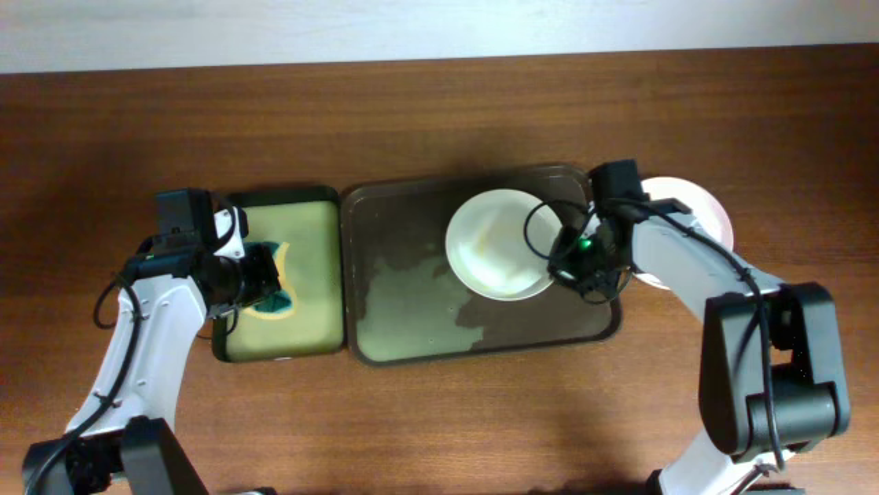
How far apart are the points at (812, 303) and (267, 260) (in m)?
0.58
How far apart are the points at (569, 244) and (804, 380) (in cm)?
39.4
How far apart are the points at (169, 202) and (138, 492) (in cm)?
33.1
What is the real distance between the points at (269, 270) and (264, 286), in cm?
2.1
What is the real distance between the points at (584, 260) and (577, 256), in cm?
1.6
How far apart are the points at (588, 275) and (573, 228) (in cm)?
7.0
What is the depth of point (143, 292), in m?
0.56
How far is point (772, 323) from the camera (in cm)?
51.1
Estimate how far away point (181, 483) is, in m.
0.44
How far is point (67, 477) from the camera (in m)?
0.41
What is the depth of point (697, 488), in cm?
61.1
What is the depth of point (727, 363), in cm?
47.3
